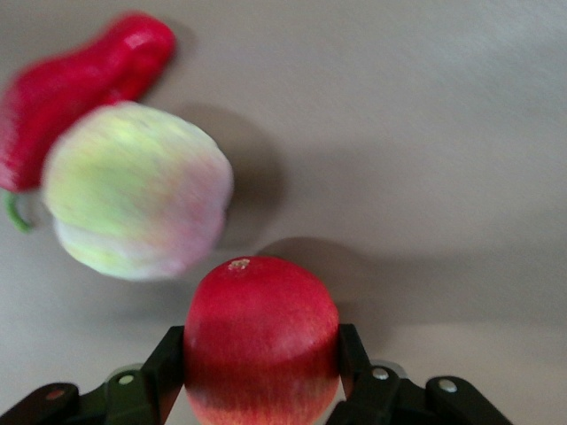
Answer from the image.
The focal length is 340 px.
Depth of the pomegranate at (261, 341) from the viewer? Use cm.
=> Depth: 13 centimeters.
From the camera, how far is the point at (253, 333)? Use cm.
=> It's about 13 centimeters away.
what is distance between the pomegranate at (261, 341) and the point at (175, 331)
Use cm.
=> Estimated: 4 centimeters.
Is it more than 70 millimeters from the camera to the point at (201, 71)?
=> Yes
